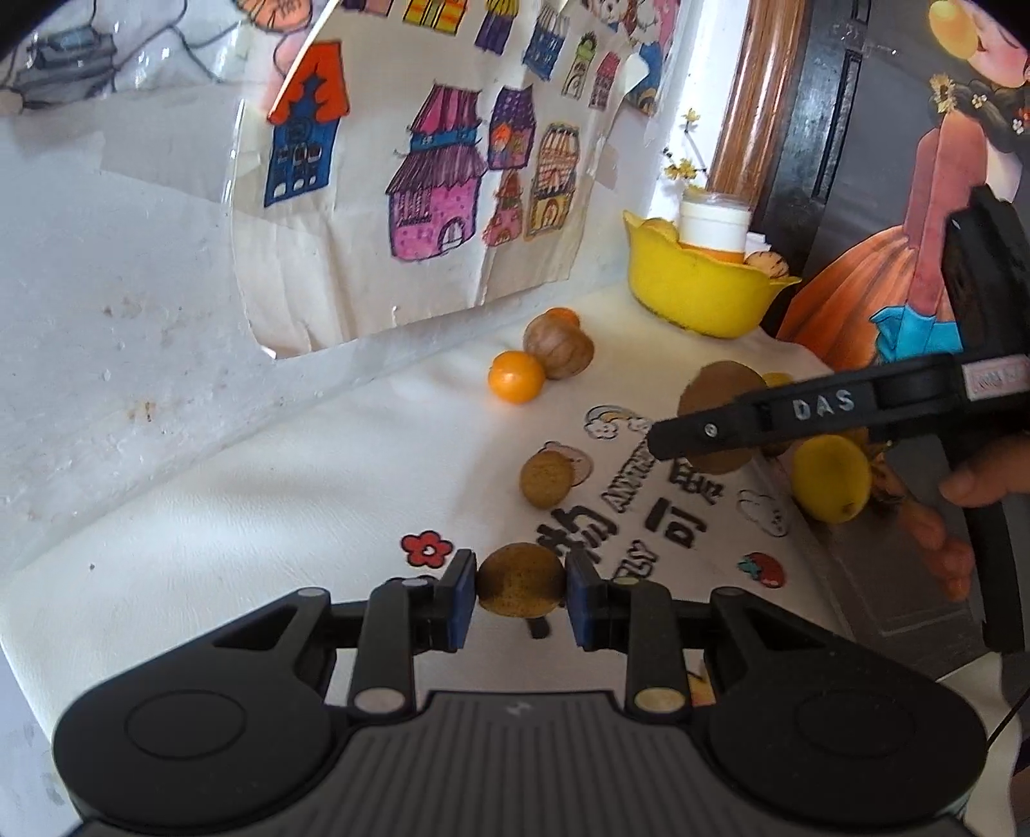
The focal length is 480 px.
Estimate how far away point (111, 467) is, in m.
0.16
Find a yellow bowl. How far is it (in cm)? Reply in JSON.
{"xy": [695, 291], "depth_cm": 46.1}
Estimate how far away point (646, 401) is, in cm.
35.4
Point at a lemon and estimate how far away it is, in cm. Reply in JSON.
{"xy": [831, 481], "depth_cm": 24.9}
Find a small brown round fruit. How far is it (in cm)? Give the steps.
Location: (563, 347)
Edge pixels: (535, 318), (580, 371)
Apparent size = sqrt((580 - 535)^2 + (371 - 318)^2) = 70 px
True size: about 5.0 cm
Distance = focal length * true size / apparent size = 480 * 5.0 / 70 = 34.3 cm
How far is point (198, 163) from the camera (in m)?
0.14
